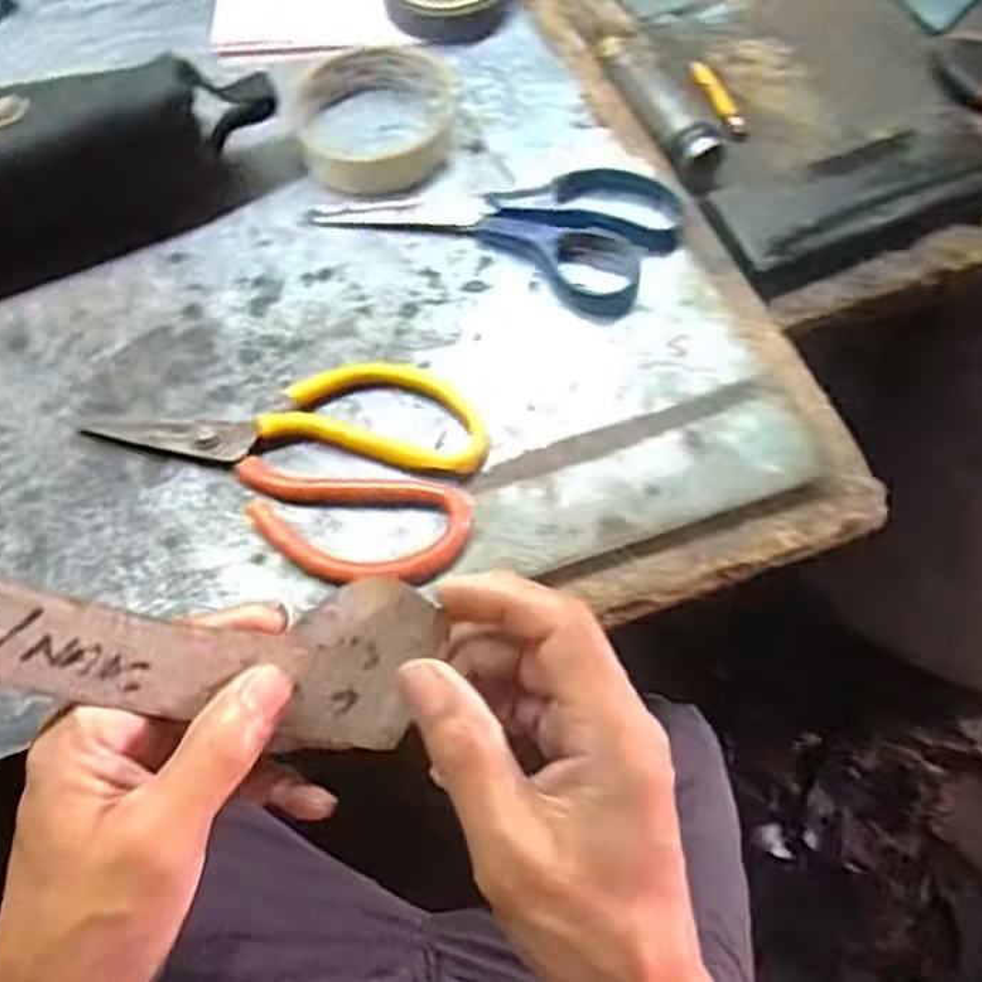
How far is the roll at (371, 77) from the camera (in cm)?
45.9
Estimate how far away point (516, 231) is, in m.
0.418
